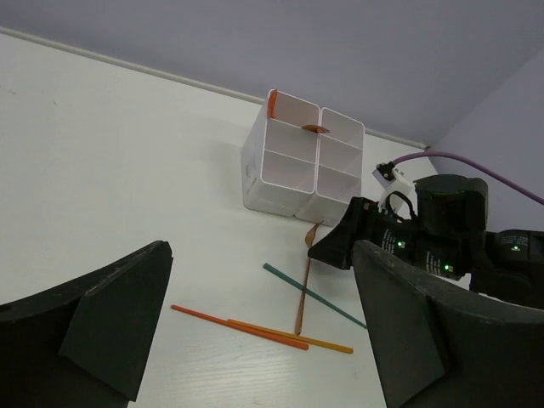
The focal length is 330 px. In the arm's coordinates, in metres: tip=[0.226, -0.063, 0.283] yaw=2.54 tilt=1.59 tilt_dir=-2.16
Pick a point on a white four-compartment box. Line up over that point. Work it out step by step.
White four-compartment box: at (301, 173)
Spot straight below the gripper: (154, 382)
Gap right in the image ≈ 0.151 m
Gap up in the image ≈ 0.305 m
Image right, in the arm's axes = (cos(yaw), sin(yaw)) = (cos(2.54), sin(2.54)) = (-0.824, 0.566)
Image up, in the arm's axes = (-sin(yaw), cos(yaw)) = (-0.566, -0.824)
Move = gap right × image right + gap up × image up = 0.151 × (-0.824, 0.566) + 0.305 × (-0.566, -0.824) = (-0.297, -0.166) m
Goal = tip + move = (0.226, -0.063) + (-0.297, -0.166) = (-0.071, -0.229) m
Length of the move = √((-0.297)² + (-0.166)²) = 0.340 m
Lined up already (within 0.02 m)? 0.340 ≥ 0.02, so no
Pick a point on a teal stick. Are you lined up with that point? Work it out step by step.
Teal stick: at (267, 267)
Spot straight below the gripper: (154, 382)
Gap right in the image ≈ 0.126 m
Gap up in the image ≈ 0.166 m
Image right, in the arm's axes = (cos(yaw), sin(yaw)) = (cos(2.54), sin(2.54)) = (-0.824, 0.566)
Image up, in the arm's axes = (-sin(yaw), cos(yaw)) = (-0.566, -0.824)
Move = gap right × image right + gap up × image up = 0.126 × (-0.824, 0.566) + 0.166 × (-0.566, -0.824) = (-0.198, -0.065) m
Goal = tip + move = (0.226, -0.063) + (-0.198, -0.065) = (0.028, -0.128) m
Length of the move = √((-0.198)² + (-0.065)²) = 0.208 m
Lined up (within 0.02 m)? 0.208 ≥ 0.02, so no
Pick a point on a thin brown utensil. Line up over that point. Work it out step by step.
Thin brown utensil: at (310, 235)
Spot straight below the gripper: (154, 382)
Gap right in the image ≈ 0.206 m
Gap up in the image ≈ 0.248 m
Image right, in the arm's axes = (cos(yaw), sin(yaw)) = (cos(2.54), sin(2.54)) = (-0.824, 0.566)
Image up, in the arm's axes = (-sin(yaw), cos(yaw)) = (-0.566, -0.824)
Move = gap right × image right + gap up × image up = 0.206 × (-0.824, 0.566) + 0.248 × (-0.566, -0.824) = (-0.310, -0.088) m
Goal = tip + move = (0.226, -0.063) + (-0.310, -0.088) = (-0.084, -0.151) m
Length of the move = √((-0.310)² + (-0.088)²) = 0.322 m
Lined up already (within 0.02 m)? 0.322 ≥ 0.02, so no
